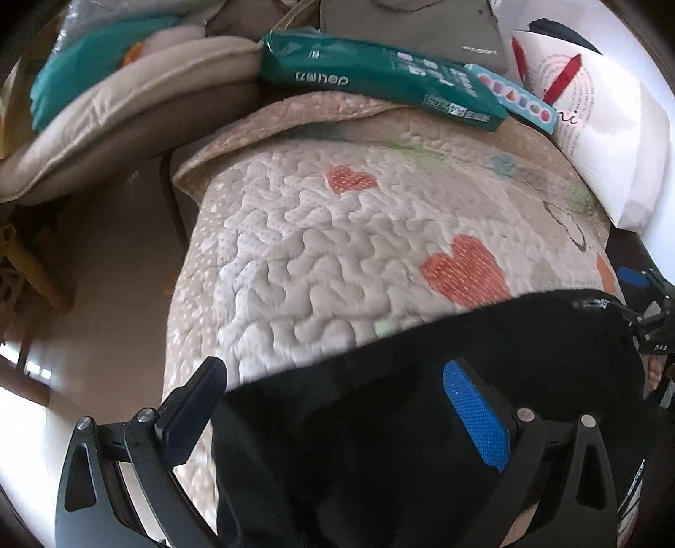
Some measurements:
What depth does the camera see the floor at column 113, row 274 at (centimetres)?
around 47.0 centimetres
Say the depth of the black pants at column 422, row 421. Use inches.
around 4.7 inches
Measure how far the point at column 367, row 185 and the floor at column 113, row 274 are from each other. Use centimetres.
around 63.6 centimetres
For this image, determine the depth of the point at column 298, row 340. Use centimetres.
around 13.6 centimetres
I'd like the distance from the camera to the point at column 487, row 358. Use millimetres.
around 139 millimetres
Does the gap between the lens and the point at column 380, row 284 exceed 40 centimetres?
no
